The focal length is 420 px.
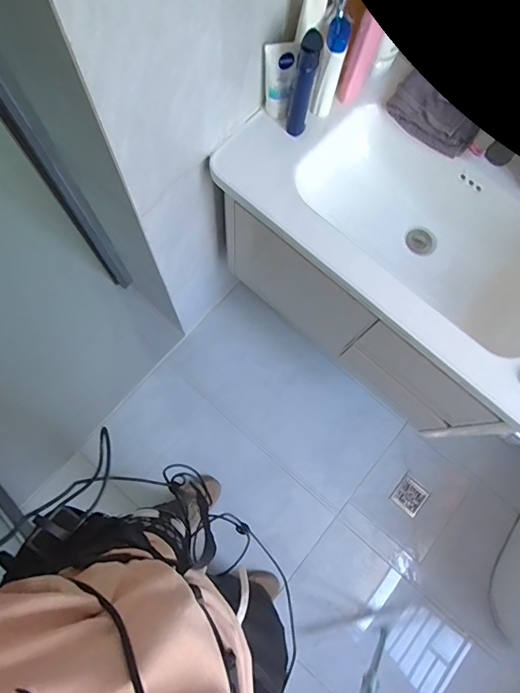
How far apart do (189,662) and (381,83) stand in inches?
39.27

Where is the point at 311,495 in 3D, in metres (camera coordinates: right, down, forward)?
(0.183, 0.528, 1.475)

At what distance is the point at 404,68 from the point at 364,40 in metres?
0.158

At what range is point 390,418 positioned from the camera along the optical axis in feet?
4.958

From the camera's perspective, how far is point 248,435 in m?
1.582

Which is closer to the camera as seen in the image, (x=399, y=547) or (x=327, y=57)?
(x=327, y=57)

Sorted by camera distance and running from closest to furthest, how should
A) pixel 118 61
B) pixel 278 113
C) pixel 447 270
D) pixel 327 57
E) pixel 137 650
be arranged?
pixel 137 650 < pixel 118 61 < pixel 327 57 < pixel 278 113 < pixel 447 270

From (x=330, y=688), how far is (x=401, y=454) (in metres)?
0.743

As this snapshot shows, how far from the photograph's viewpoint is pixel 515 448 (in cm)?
153.7

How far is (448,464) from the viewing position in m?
1.475

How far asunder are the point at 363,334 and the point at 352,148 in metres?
0.817

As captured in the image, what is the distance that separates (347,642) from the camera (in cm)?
130.6

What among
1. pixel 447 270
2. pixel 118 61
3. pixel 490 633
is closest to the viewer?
pixel 118 61

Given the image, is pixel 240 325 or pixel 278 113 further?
pixel 240 325

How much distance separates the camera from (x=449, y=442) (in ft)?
4.814

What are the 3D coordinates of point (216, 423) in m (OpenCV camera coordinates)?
(-0.165, 0.292, 1.584)

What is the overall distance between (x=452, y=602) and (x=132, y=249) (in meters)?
1.611

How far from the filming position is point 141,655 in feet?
0.999

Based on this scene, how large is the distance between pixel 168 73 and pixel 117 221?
766 millimetres

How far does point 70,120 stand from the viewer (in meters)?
0.888

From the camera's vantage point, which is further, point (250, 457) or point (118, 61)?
point (250, 457)

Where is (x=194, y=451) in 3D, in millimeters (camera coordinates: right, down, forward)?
(-245, 394, 1560)

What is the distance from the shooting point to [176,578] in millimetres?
445
